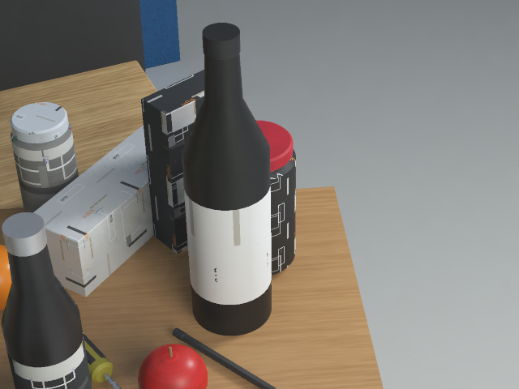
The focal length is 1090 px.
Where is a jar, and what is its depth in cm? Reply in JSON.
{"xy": [42, 152], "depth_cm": 107.0}
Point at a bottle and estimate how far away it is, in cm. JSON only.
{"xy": [227, 198], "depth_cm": 91.6}
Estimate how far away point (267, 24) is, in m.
3.120
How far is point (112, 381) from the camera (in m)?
0.953
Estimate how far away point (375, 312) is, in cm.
218.1
